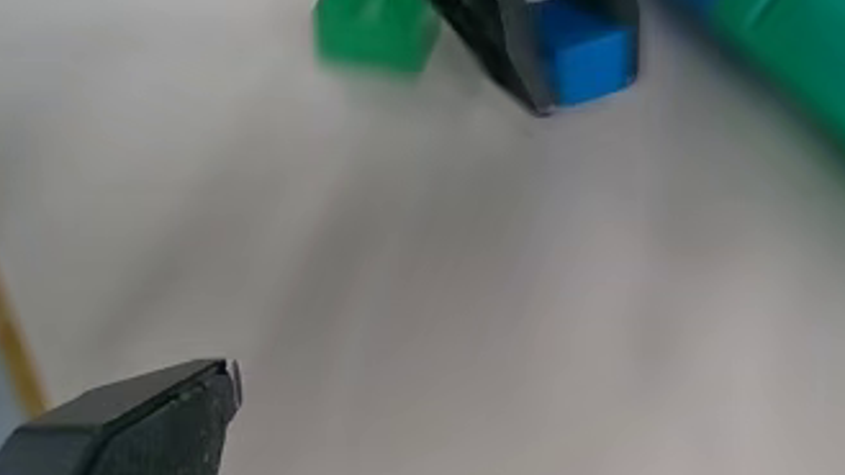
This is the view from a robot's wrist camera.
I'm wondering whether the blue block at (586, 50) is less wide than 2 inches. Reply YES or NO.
YES.
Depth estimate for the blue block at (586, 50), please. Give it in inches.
10.6
